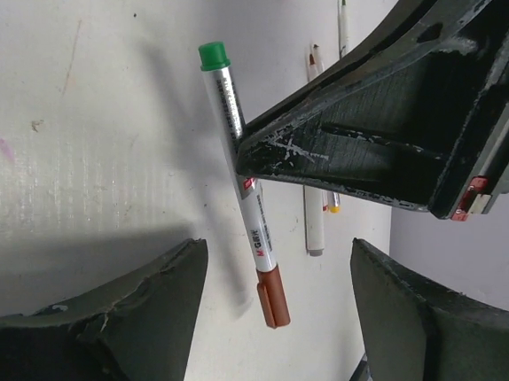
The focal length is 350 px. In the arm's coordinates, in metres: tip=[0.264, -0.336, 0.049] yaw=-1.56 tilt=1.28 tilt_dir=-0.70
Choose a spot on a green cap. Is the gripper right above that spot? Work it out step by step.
Green cap: at (215, 58)
Going straight down, the gripper lands at: (255, 244)
Gap right in the image ~ -0.038 m
Gap up in the image ~ 0.067 m
Image right, in the arm's axes = (cos(yaw), sin(yaw)) = (cos(-1.56), sin(-1.56)) = (0.011, -1.000)
Image up, in the arm's axes = (-sin(yaw), cos(yaw)) = (1.000, 0.011)
Move = gap right * image right + gap up * image up = -0.038 * (0.011, -1.000) + 0.067 * (1.000, 0.011) = (0.067, 0.039) m
Target = tip + move = (0.264, -0.336) + (0.067, 0.039) = (0.331, -0.297) m
Distance to move = sqrt(0.067**2 + 0.039**2) = 0.078 m
Lined up (within 0.02 m)? 0.078 >= 0.02, so no
